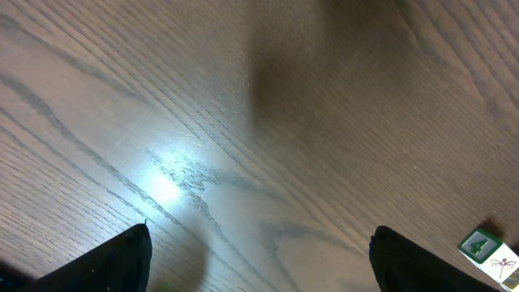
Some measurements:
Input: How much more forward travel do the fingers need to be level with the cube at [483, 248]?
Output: about 10.9 cm
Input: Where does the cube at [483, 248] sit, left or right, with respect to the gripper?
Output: right
